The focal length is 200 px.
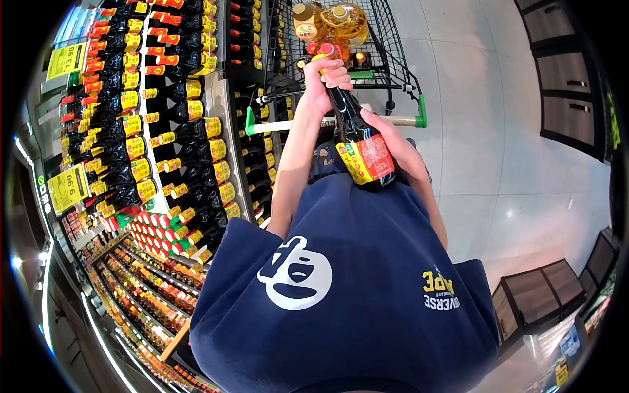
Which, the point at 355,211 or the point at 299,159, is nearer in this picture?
the point at 355,211

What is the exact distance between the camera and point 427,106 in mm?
1180

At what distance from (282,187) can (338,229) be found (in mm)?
168

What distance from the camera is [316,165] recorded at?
0.465 metres

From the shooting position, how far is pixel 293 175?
387mm

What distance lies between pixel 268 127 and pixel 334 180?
331 millimetres

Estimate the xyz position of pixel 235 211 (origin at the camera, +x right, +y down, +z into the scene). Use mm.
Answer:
(-332, 60, 753)

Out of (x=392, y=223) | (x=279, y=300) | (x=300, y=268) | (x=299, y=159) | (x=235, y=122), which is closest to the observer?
(x=279, y=300)

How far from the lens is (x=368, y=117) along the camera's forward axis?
0.995 ft

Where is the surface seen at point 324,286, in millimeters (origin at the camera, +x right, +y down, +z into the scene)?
(6, 99, 206)

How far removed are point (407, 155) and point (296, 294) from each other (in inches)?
10.57

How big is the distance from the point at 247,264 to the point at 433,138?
1451 millimetres

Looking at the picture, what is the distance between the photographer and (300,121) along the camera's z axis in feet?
1.166

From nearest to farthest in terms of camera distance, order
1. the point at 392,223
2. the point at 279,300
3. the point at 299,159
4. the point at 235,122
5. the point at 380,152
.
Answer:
the point at 279,300 < the point at 392,223 < the point at 380,152 < the point at 299,159 < the point at 235,122

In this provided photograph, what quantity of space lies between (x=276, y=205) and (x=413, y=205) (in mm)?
257

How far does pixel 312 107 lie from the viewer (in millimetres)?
341

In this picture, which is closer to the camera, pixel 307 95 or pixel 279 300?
pixel 279 300

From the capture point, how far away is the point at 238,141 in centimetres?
73.1

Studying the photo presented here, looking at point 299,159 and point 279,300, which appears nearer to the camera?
point 279,300

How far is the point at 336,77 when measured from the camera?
0.984 feet

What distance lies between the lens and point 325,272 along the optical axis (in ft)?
0.716

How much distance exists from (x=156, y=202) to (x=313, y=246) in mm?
800

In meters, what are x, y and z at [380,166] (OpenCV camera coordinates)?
(0.101, -0.049, 0.324)
